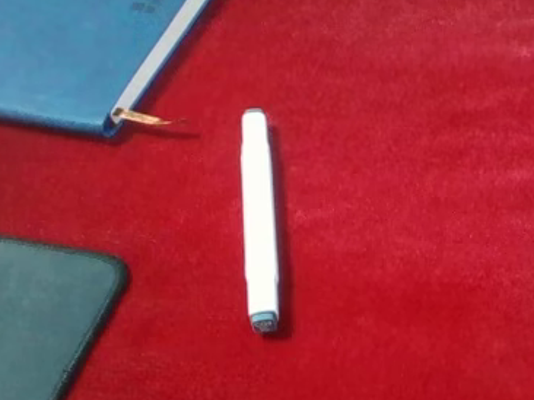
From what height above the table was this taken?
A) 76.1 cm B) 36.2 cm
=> B) 36.2 cm
